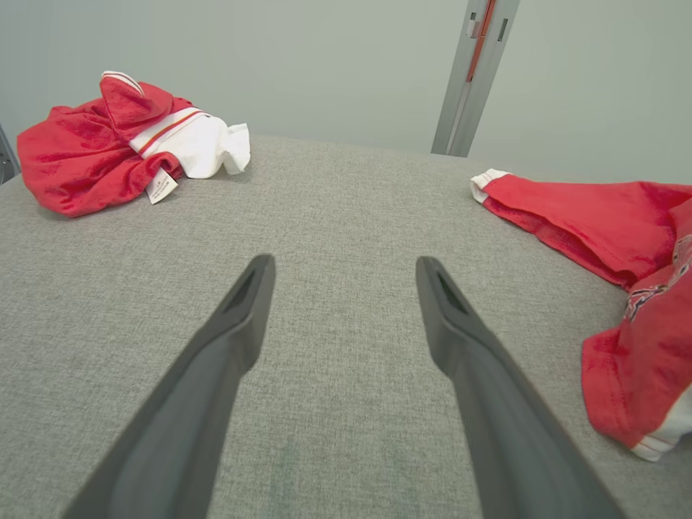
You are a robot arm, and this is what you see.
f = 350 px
The garment at [112, 148] is approximately 11 centimeters in width.
